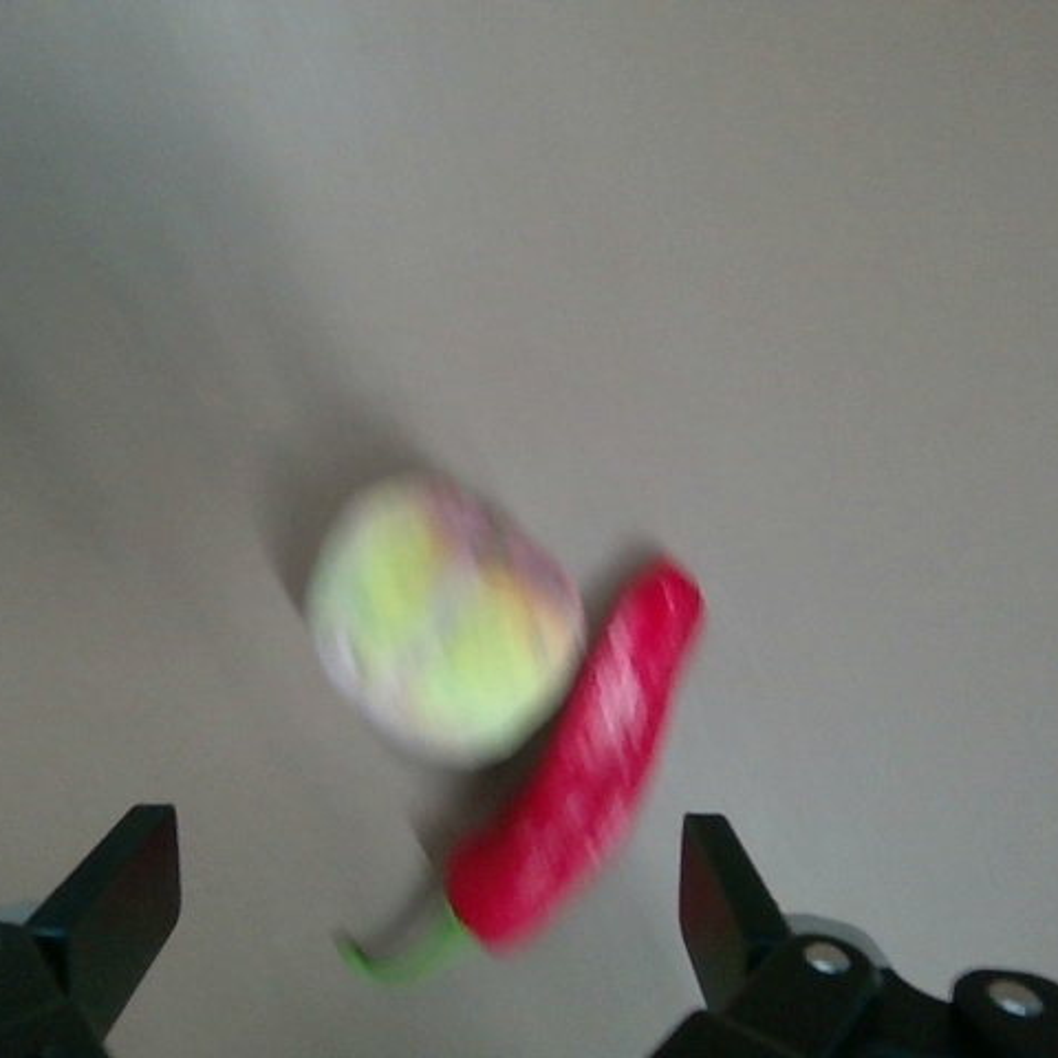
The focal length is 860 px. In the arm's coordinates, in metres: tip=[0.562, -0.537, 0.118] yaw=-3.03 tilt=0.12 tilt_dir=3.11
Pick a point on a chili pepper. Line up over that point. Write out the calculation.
Chili pepper: pixel (534, 858)
Going straight down, the gripper lands at: (419, 744)
Offset right in the image ~ 0.035 m
Offset up in the image ~ -0.046 m
Image right, in the arm's axes = (cos(yaw), sin(yaw)) = (cos(-3.03), sin(-3.03)) = (-0.994, -0.111)
Image up, in the arm's axes = (-sin(yaw), cos(yaw)) = (0.111, -0.994)
Move = offset right * image right + offset up * image up = 0.035 * (-0.994, -0.111) + (-0.046) * (0.111, -0.994) = (-0.040, 0.042) m
New position = tip + move = (0.562, -0.537) + (-0.040, 0.042) = (0.522, -0.495) m
Length of the move = sqrt((-0.040)**2 + 0.042**2) = 0.058 m
Already lined up (within 0.02 m)? 0.058 >= 0.02, so no
